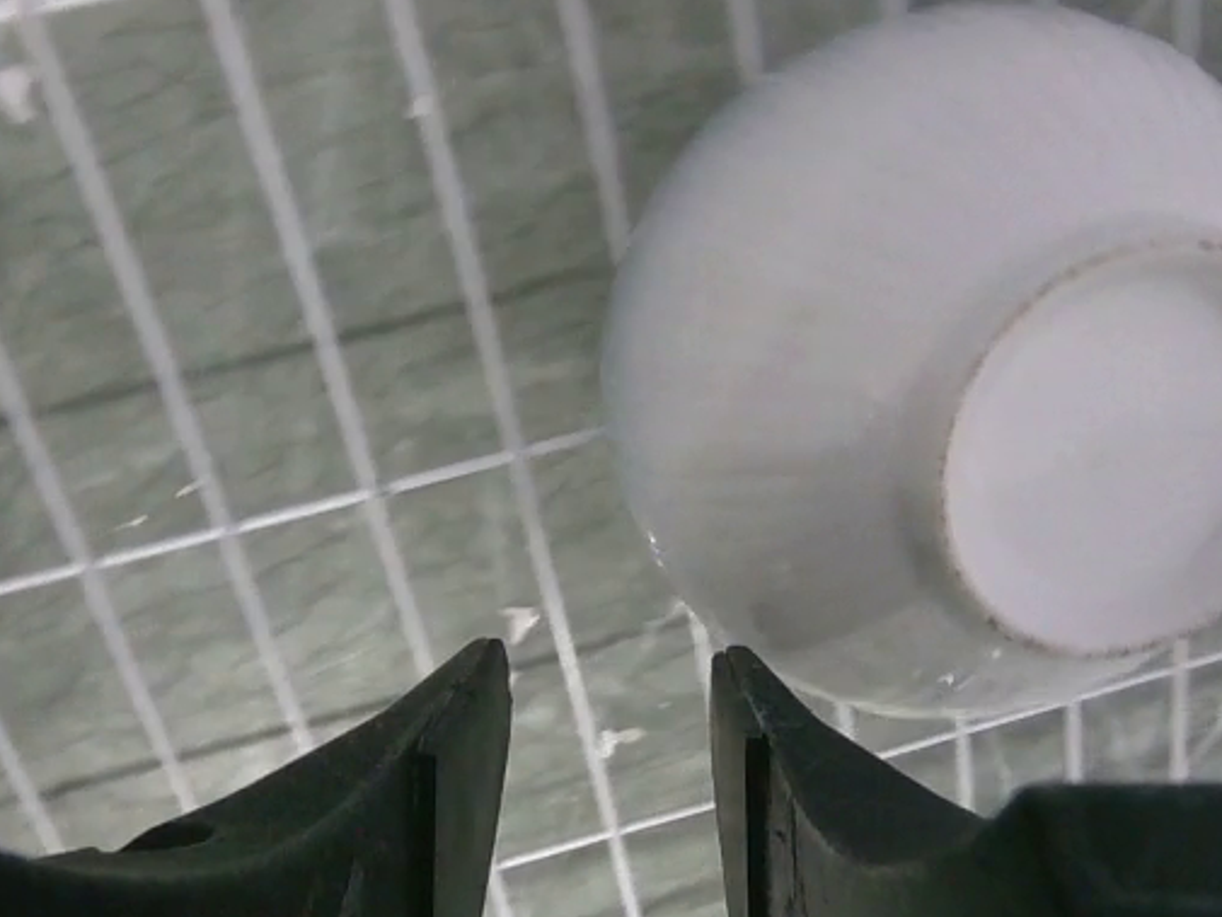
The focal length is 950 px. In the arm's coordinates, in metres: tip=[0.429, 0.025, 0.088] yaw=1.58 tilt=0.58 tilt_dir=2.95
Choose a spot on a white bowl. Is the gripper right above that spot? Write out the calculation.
White bowl: at (973, 393)
Going straight down, the gripper lands at: (589, 515)
Gap right in the image ≈ 0.045 m
Gap up in the image ≈ 0.043 m
Image right, in the arm's axes = (cos(yaw), sin(yaw)) = (cos(1.58), sin(1.58)) = (-0.009, 1.000)
Image up, in the arm's axes = (-sin(yaw), cos(yaw)) = (-1.000, -0.009)
Move = gap right × image right + gap up × image up = 0.045 × (-0.009, 1.000) + 0.043 × (-1.000, -0.009) = (-0.043, 0.045) m
Goal = tip + move = (0.429, 0.025) + (-0.043, 0.045) = (0.386, 0.070) m
Distance to move = √((-0.043)² + 0.045²) = 0.062 m
Lined up (within 0.02 m)? 0.062 ≥ 0.02, so no
